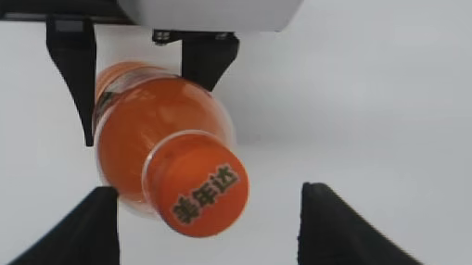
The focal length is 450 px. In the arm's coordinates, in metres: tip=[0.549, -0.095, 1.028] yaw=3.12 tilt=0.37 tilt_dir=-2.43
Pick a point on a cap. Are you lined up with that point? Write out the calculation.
Cap: at (198, 190)
Going straight down, the gripper lands at: (195, 199)
Error right in the image ~ 0.001 m
Error up in the image ~ 0.003 m
Image right, in the arm's axes = (cos(yaw), sin(yaw)) = (cos(3.12), sin(3.12)) = (-1.000, 0.022)
Image up, in the arm's axes = (-sin(yaw), cos(yaw)) = (-0.022, -1.000)
Move = error right * image right + error up * image up = 0.001 * (-1.000, 0.022) + 0.003 * (-0.022, -1.000) = (-0.001, -0.003) m
Goal = tip + move = (0.549, -0.095) + (-0.001, -0.003) = (0.548, -0.098) m
Distance to move = sqrt((-0.001)**2 + (-0.003)**2) = 0.003 m
Lined up (within 0.02 m)? 0.003 < 0.02, so yes
